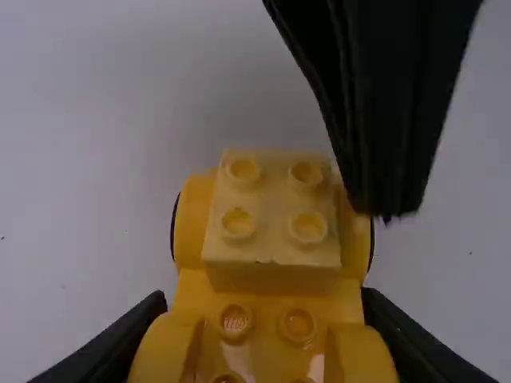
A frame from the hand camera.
Where do I need to move, side to side and up and down, to be pointing at the paler yellow four-studded brick seen at (271, 203)?
[A] 2 millimetres right, then 37 millimetres down
[B] 2 millimetres right, then 37 millimetres up
B
In the end effector's frame, where vertically is the studded yellow car seen at (267, 299) compared with the gripper's line of pointing?
14 millimetres up
How far back from the lens is the studded yellow car seen at (267, 299)?
[A] 342 millimetres
[B] 129 millimetres
[C] 79 millimetres
[D] 210 millimetres
C
